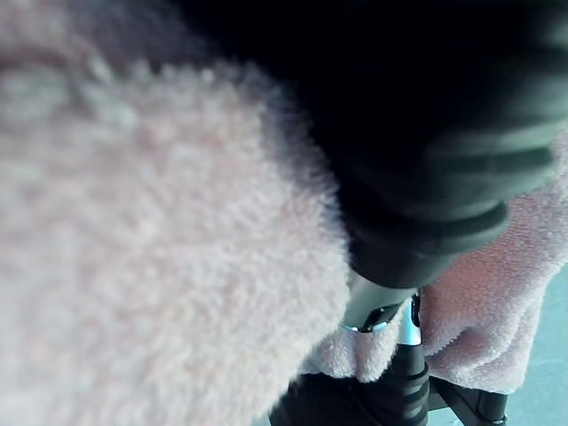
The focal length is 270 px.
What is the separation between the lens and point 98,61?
4.6cm

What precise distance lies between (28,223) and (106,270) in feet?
0.043

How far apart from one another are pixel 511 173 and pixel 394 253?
0.033 meters

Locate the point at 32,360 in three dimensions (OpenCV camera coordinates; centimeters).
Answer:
(-4.0, 2.1, 4.1)

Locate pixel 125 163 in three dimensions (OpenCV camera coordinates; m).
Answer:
(-0.030, -0.010, 0.048)

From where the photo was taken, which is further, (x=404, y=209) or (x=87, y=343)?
(x=404, y=209)

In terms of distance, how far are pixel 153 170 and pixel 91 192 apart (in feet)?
0.035

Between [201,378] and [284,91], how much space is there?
0.071 meters

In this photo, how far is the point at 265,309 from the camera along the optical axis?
2.82 inches

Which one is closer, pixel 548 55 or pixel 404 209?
pixel 548 55

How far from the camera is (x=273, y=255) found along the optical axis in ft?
0.232

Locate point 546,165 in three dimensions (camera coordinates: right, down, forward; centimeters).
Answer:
(6.3, -1.4, 6.6)

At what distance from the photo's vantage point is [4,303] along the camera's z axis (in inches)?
1.52

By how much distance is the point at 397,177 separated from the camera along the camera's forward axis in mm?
65

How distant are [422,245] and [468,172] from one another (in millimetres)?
21

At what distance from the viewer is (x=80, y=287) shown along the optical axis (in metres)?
0.045

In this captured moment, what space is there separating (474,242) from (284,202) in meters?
0.053

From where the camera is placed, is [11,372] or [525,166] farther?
[525,166]

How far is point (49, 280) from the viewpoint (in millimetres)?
42

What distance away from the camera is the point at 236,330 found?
67 millimetres

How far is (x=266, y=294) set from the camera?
0.071 metres
